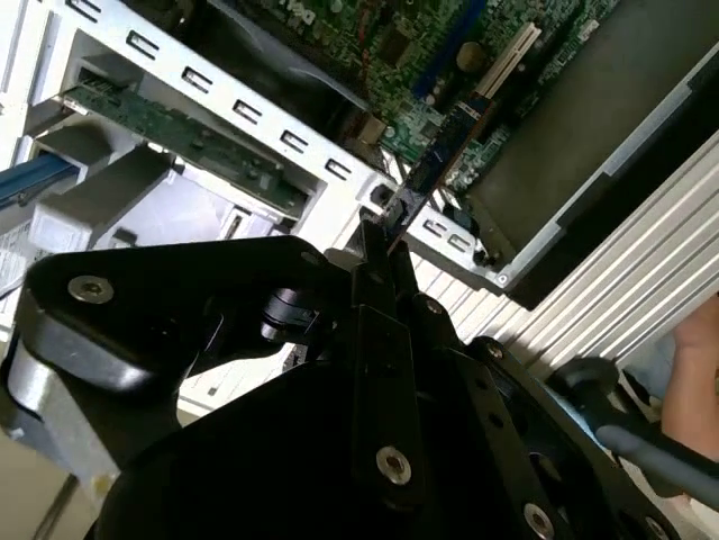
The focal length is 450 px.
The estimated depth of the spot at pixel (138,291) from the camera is 8 centimeters.
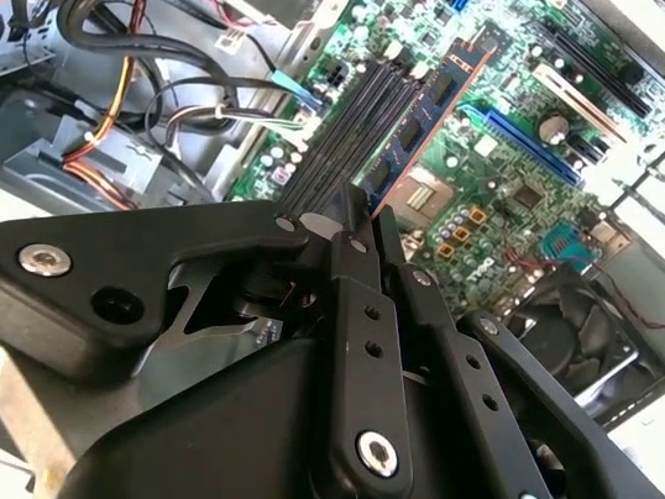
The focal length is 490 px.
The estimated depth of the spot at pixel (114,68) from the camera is 32 centimeters.
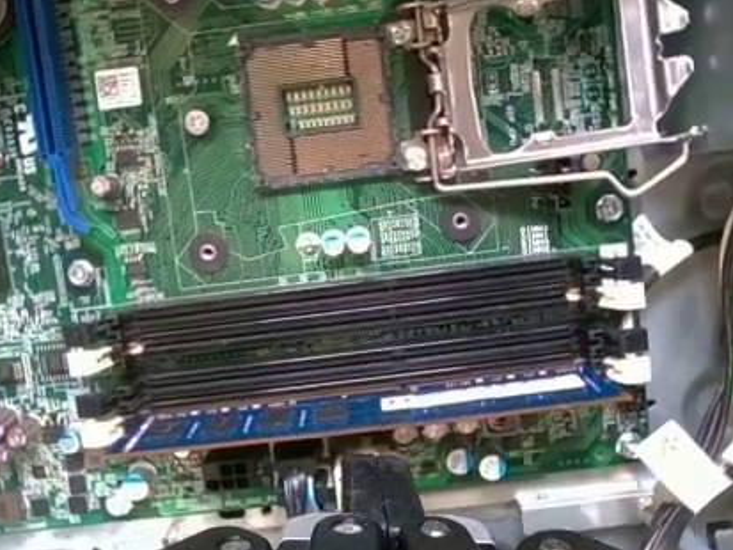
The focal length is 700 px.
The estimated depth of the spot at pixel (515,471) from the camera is 22 centimeters.
